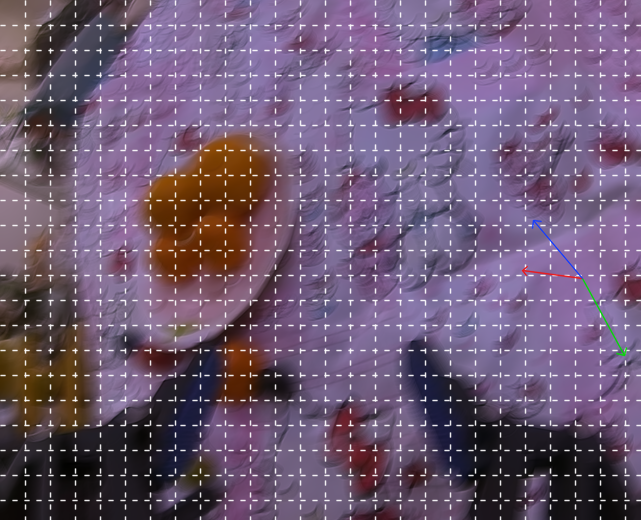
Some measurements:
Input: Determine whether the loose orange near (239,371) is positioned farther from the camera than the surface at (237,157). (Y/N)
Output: N
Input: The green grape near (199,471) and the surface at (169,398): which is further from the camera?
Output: Depth comparison of the green grape near (199,471) and the surface at (169,398): the farther is the green grape near (199,471).
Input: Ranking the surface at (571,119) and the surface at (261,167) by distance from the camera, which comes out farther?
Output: Measured from the camera, the farther of the surface at (571,119) and the surface at (261,167) is the surface at (261,167).
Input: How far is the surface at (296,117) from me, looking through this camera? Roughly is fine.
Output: The camera is separated from the surface at (296,117) by 27cm.
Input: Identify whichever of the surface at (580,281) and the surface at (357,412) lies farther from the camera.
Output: As for the surface at (580,281) and the surface at (357,412), the farther away is the surface at (357,412).
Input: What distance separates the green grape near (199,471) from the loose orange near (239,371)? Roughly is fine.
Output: From the green grape near (199,471) to the loose orange near (239,371) it is 9cm.
